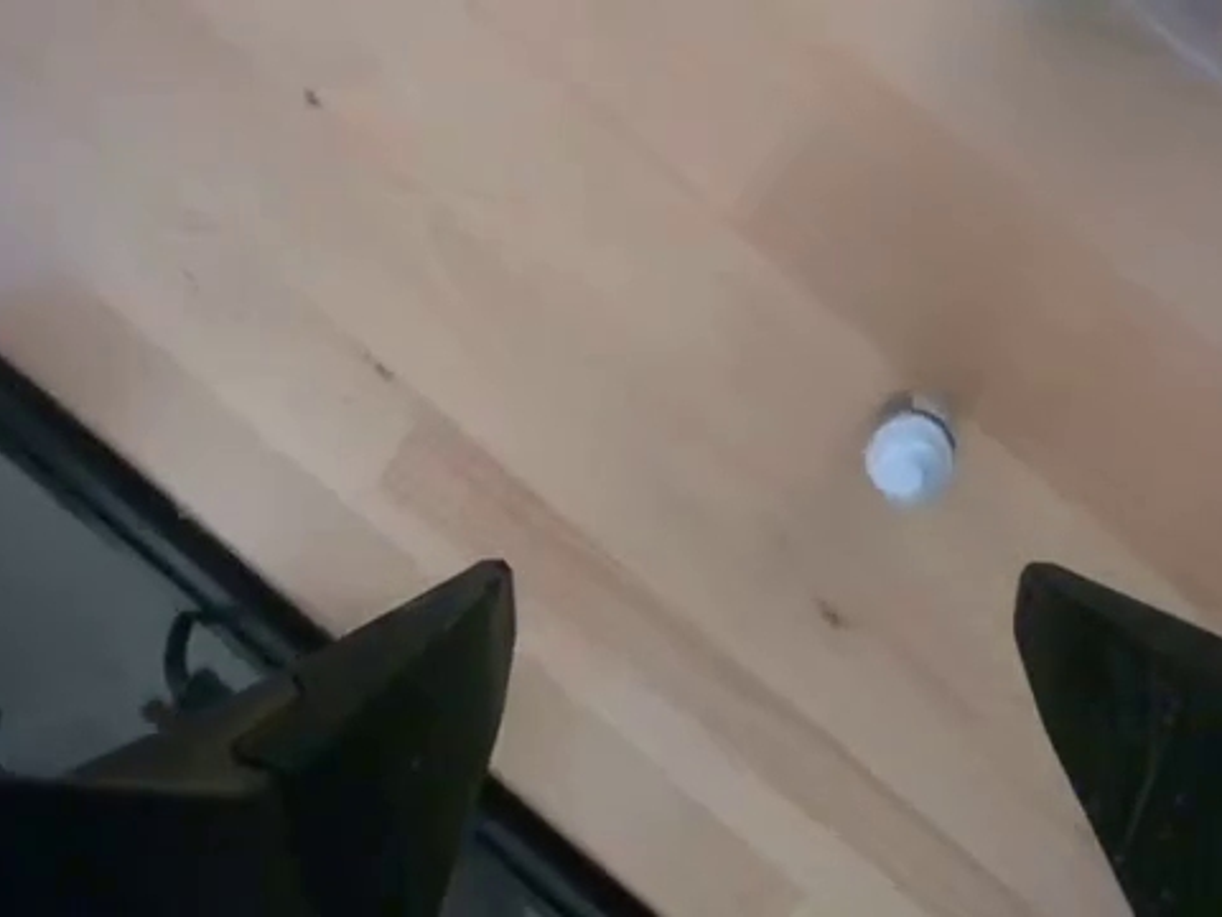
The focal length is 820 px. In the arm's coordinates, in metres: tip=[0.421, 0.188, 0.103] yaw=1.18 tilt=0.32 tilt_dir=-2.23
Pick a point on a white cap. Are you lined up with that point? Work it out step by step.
White cap: pixel (907, 449)
Where the gripper would land: (860, 450)
Gap right in the image ≈ 0.011 m
Gap up in the image ≈ 0.005 m
Image right, in the arm's axes = (cos(yaw), sin(yaw)) = (cos(1.18), sin(1.18)) = (0.381, 0.925)
Image up, in the arm's axes = (-sin(yaw), cos(yaw)) = (-0.925, 0.381)
Move = gap right × image right + gap up × image up = 0.011 × (0.381, 0.925) + 0.005 × (-0.925, 0.381) = (0.000, 0.012) m
New position = tip + move = (0.421, 0.188) + (0.000, 0.012) = (0.421, 0.200) m
Length of the move = √(0.000² + 0.012²) = 0.012 m
Lined up (within 0.02 m)? 0.012 < 0.02, so yes
